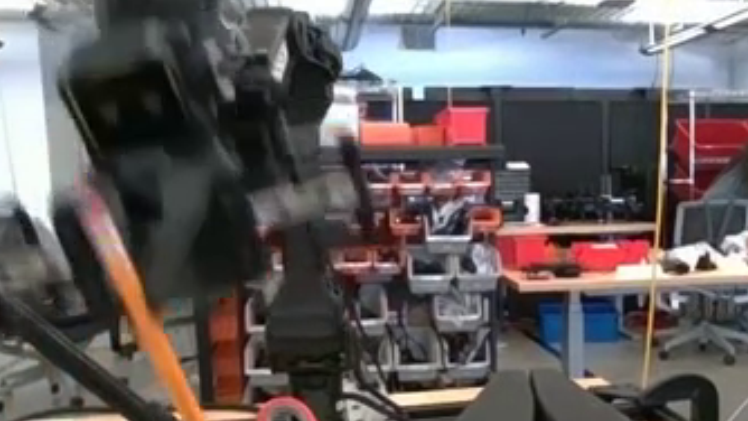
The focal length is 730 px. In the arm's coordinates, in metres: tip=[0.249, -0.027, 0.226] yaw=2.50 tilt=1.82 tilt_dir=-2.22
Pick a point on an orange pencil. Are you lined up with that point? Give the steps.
Orange pencil: at (99, 225)
Going straight down, the gripper lands: below the picture
Gap right in the picture ≈ -0.149 m
Gap up in the picture ≈ 0.178 m
Picture right, in the arm's axes = (cos(yaw), sin(yaw)) = (cos(2.50), sin(2.50)) = (-0.801, 0.598)
Picture up, in the arm's axes = (-sin(yaw), cos(yaw)) = (-0.598, -0.801)
Move = gap right * picture right + gap up * picture up = -0.149 * (-0.801, 0.598) + 0.178 * (-0.598, -0.801) = (0.013, -0.232) m
Goal = tip + move = (0.249, -0.027) + (0.013, -0.232) = (0.262, -0.259) m
Distance to move = sqrt(0.013^2 + (-0.232)^2) = 0.232 m
Lined up (within 0.02 m)? 0.232 >= 0.02, so no
